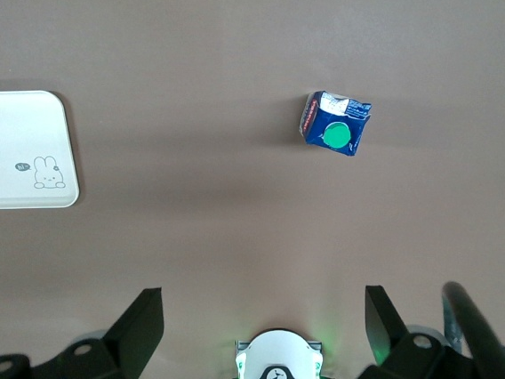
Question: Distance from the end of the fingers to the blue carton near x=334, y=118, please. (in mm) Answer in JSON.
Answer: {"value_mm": 289}

